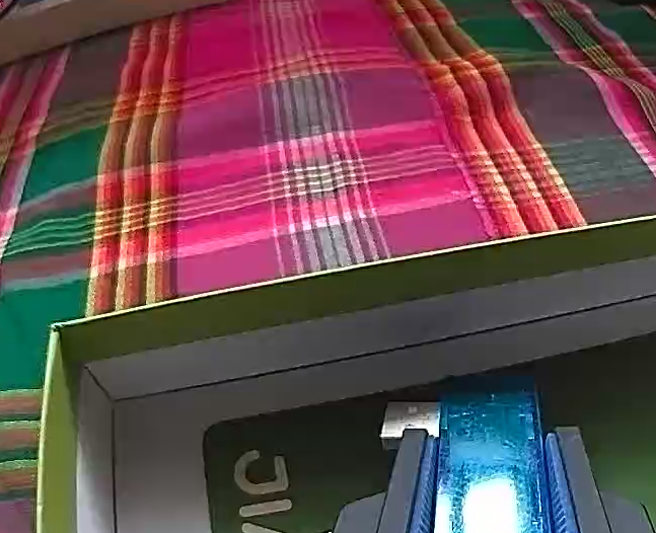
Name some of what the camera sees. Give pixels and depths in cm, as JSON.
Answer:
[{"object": "shallow green-rimmed box", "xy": [466, 262], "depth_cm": 14.0}, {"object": "translucent blue USB stick", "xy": [491, 490], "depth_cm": 10.5}]

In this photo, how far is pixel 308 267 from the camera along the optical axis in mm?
186

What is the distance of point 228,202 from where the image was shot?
0.21 metres

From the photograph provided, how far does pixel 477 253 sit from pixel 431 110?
0.348 ft

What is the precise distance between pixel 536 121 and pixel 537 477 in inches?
6.13

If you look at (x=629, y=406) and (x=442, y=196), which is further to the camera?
(x=442, y=196)

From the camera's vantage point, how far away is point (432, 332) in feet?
0.50

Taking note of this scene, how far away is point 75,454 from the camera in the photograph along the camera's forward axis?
0.13 meters

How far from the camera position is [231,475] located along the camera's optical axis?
0.474 feet

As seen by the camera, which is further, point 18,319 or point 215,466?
point 18,319

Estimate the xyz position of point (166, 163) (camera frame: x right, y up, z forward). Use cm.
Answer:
(-6.0, 3.7, 22.1)

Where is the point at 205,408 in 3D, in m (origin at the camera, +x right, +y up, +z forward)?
(-0.032, -0.036, 0.156)

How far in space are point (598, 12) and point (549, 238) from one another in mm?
211

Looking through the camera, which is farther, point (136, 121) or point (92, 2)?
point (92, 2)

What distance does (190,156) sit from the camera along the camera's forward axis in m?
0.22

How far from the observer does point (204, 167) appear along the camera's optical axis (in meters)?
0.22

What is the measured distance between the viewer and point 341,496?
0.454 feet
